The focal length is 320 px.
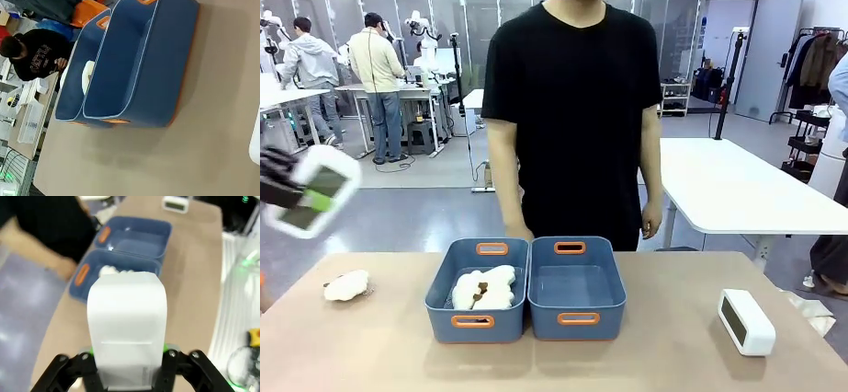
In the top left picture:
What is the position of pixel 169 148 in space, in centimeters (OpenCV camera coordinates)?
(6.7, 8.4, 52.6)

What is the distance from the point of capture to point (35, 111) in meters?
2.15

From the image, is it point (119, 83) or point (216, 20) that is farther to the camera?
point (119, 83)

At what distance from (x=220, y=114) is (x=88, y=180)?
1.361ft

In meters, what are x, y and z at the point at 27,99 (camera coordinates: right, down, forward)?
(-0.817, 0.001, 2.469)

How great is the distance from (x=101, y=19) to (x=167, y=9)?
0.32 m

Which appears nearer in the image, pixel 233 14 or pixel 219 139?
pixel 219 139

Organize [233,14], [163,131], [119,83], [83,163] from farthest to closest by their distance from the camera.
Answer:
[83,163]
[119,83]
[163,131]
[233,14]

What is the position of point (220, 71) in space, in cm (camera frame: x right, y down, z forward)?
(14.1, -4.3, 48.2)

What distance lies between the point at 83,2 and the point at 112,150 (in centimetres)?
168.4

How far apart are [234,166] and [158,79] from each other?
0.19 metres

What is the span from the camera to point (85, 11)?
7.106ft

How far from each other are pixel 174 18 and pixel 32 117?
5.765ft

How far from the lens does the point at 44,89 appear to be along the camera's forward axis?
2383 millimetres

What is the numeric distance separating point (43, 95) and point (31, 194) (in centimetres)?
76.4

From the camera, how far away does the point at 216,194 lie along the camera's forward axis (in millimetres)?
404

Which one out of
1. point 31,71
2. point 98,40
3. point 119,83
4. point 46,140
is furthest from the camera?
point 31,71

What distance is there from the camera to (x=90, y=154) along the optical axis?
2.599 ft

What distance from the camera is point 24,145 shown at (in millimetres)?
2107

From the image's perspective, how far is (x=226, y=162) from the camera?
409 millimetres

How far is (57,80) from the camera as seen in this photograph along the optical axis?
243.7 centimetres

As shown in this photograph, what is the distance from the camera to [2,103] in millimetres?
3378

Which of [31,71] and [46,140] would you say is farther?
[31,71]
